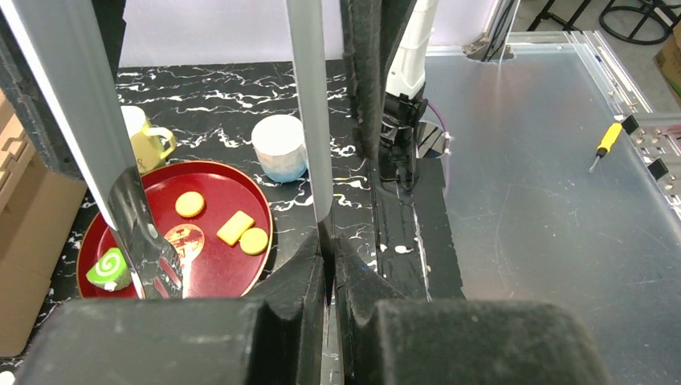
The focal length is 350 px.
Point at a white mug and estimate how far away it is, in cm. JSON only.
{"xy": [277, 135], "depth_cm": 56.9}
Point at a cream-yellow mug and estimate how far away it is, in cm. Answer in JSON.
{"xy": [145, 134], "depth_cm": 56.1}
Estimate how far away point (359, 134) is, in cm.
8.8
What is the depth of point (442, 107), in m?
0.718
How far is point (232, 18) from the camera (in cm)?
74.1
